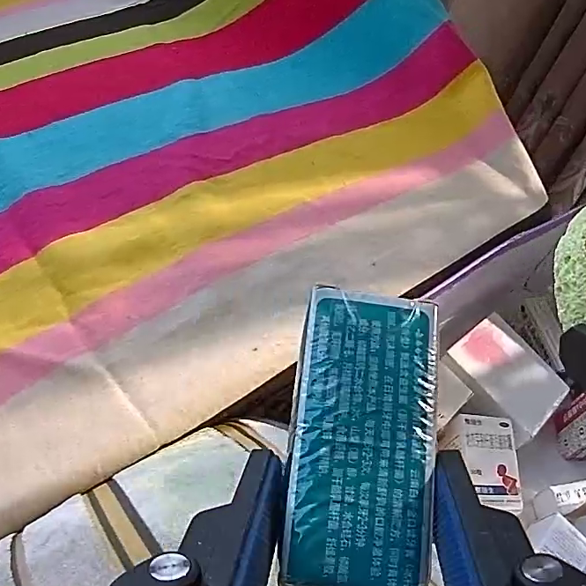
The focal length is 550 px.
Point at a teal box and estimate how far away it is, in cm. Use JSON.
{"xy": [359, 510], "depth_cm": 10.4}
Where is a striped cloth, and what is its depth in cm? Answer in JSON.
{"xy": [79, 116], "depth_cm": 31.4}
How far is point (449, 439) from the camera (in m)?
0.34
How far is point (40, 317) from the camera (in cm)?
22.8
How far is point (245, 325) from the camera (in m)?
0.26
